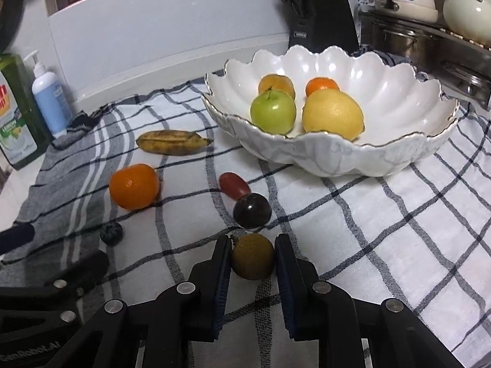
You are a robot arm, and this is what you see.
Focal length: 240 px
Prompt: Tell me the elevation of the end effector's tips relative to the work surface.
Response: roughly 0.037 m

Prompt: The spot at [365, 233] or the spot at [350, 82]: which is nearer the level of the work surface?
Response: the spot at [365, 233]

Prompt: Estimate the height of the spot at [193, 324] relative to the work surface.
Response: roughly 0.077 m

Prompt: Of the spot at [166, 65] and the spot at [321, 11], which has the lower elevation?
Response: the spot at [166, 65]

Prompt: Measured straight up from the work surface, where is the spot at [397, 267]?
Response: roughly 0.000 m

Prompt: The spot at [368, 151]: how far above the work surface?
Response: roughly 0.058 m

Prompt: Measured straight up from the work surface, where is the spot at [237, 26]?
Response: roughly 0.093 m

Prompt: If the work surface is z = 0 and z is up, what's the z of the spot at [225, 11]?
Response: roughly 0.132 m

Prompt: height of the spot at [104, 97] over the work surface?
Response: roughly 0.023 m

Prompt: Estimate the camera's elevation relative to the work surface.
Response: roughly 0.150 m

